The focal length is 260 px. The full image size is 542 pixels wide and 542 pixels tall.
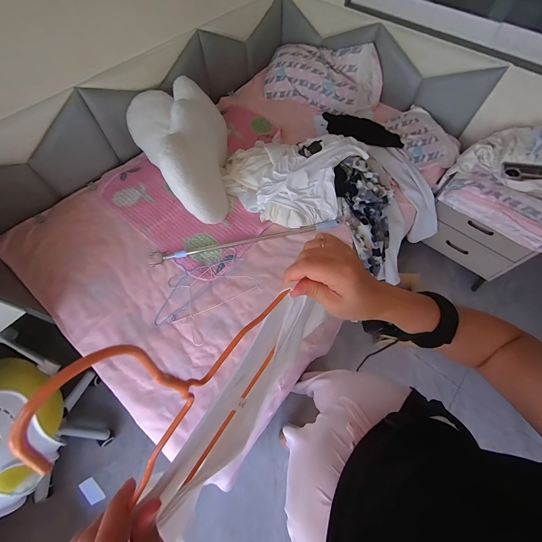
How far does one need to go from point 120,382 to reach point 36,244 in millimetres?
623

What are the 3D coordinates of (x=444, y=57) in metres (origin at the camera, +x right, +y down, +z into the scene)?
(0.774, -0.955, 1.178)

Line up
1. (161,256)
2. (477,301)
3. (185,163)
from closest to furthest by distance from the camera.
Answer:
(185,163) → (161,256) → (477,301)

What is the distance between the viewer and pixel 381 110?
1376 mm

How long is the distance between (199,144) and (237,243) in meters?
0.40

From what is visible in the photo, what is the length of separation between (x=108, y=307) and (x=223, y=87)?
1249 millimetres

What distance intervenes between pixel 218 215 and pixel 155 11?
1304 millimetres

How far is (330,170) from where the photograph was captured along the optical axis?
102.3cm

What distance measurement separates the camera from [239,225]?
1.08m

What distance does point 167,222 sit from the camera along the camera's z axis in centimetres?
107.7

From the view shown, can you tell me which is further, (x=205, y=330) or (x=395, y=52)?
(x=395, y=52)

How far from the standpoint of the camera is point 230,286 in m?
0.96

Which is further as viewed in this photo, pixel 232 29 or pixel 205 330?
pixel 232 29

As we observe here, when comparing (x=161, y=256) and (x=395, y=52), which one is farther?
(x=395, y=52)

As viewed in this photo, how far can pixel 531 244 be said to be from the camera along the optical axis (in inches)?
41.79

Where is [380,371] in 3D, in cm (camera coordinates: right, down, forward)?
(55.0, 50.5, 132.4)

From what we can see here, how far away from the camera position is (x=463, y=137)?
4.410 ft

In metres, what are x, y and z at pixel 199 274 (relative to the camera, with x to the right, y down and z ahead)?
(-0.269, 0.014, 0.989)

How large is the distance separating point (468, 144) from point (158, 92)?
1.51 meters

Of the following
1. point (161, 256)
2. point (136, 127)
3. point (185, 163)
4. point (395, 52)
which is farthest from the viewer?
point (395, 52)

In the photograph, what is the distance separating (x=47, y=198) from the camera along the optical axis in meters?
1.13

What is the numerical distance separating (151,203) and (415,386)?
1.45m

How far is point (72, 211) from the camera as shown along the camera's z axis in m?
1.07
